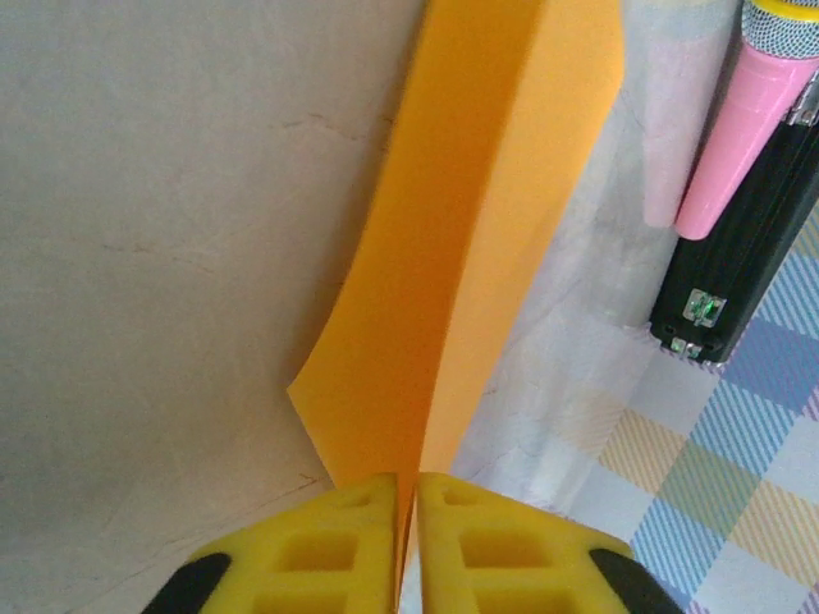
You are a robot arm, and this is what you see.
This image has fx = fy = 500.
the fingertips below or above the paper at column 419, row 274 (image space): below
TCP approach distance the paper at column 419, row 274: 1.4 cm
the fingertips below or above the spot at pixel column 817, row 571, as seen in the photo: above
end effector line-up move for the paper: 0.2 cm right / 3.9 cm up
